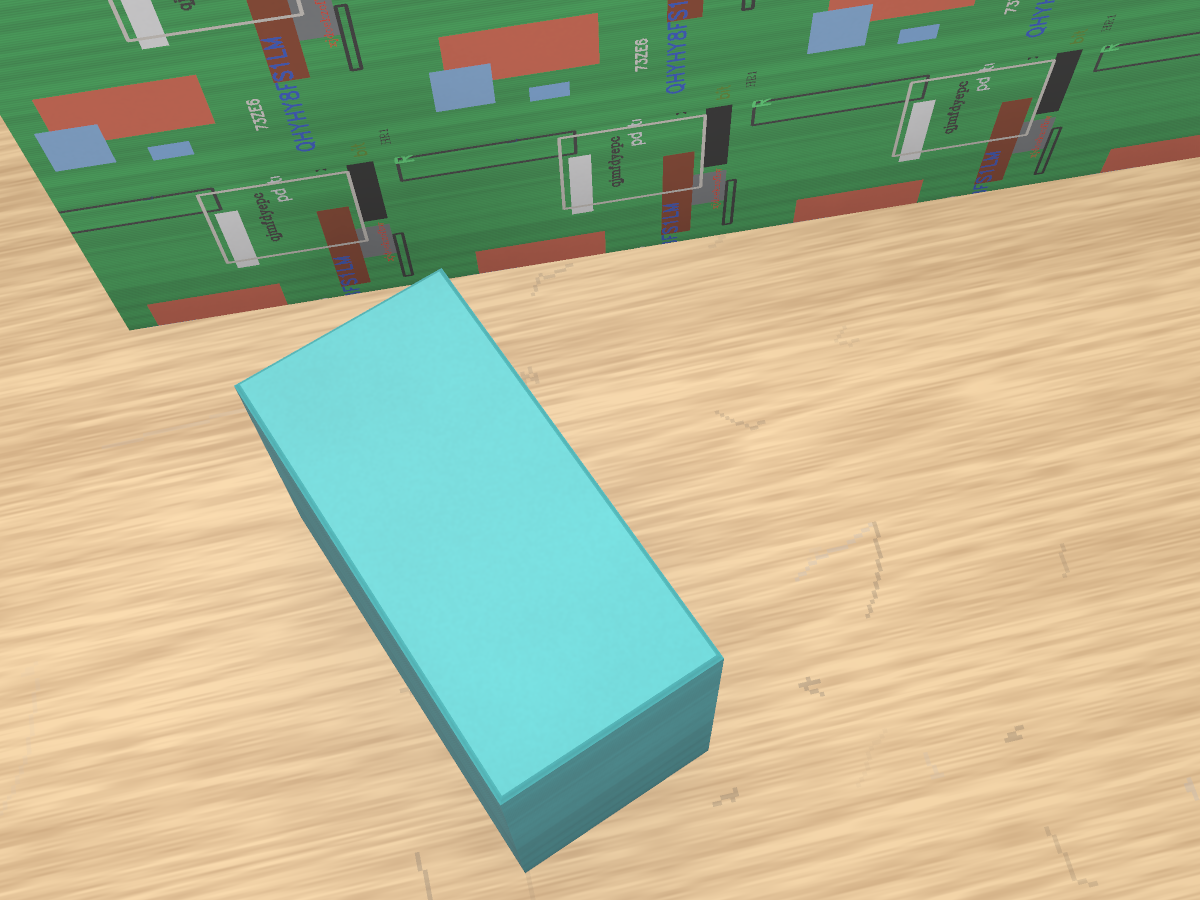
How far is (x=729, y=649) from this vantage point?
0.272 metres

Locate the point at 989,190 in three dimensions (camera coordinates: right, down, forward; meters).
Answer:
(0.076, -0.051, 0.309)

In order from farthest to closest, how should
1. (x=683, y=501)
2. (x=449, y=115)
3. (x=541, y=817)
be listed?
1. (x=683, y=501)
2. (x=449, y=115)
3. (x=541, y=817)

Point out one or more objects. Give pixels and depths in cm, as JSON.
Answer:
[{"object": "box", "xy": [488, 566], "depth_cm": 22.2}]

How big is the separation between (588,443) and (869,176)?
0.073 m

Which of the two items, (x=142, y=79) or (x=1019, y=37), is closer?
(x=142, y=79)

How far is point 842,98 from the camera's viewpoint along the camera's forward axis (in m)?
0.273

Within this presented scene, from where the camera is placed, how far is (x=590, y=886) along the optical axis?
0.256m

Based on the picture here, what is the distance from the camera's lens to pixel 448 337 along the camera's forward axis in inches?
9.36

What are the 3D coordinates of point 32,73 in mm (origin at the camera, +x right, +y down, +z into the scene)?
(-83, -55, 232)

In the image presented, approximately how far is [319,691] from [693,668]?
0.083m

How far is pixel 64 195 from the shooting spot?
0.259 meters

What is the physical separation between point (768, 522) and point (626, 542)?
6.4 centimetres

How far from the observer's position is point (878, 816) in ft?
0.853

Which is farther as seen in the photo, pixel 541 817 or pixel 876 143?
pixel 876 143

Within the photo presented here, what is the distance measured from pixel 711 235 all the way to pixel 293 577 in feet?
0.336

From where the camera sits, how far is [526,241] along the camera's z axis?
29.6cm

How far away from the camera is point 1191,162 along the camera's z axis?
1.022 feet
